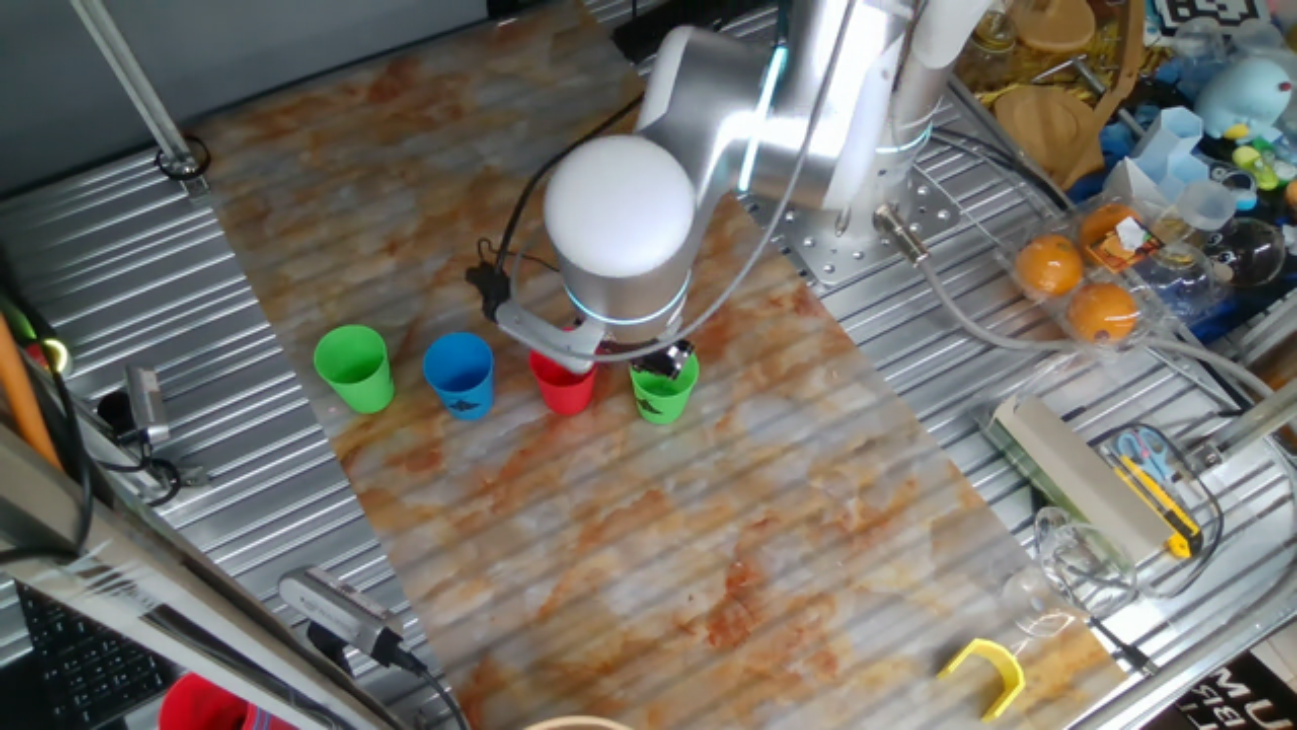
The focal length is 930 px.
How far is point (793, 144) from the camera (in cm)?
62.6
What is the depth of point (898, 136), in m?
1.07
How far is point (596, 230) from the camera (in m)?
0.55
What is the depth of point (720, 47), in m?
0.64
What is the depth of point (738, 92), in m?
0.62
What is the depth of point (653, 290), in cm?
62.8
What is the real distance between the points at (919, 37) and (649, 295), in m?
0.49
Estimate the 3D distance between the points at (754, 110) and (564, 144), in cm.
13.8
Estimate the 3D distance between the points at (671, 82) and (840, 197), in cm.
14.0
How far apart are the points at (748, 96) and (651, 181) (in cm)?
11.6
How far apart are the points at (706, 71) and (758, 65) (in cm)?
3.7
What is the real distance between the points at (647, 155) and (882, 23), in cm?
18.4
